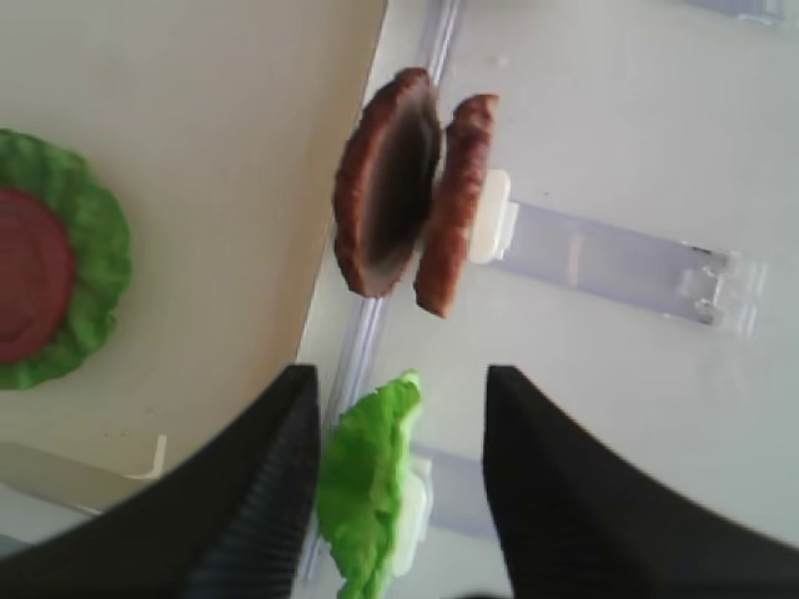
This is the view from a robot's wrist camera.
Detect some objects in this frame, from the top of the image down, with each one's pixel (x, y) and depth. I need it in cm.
- beige tray: [219, 129], 30.1 cm
- brown burger patty: [457, 194], 20.2 cm
- brown burger patty: [382, 194], 22.4 cm
- green lettuce leaf: [98, 228], 28.3 cm
- red tomato slice: [36, 258], 27.5 cm
- green lettuce leaf: [365, 463], 28.0 cm

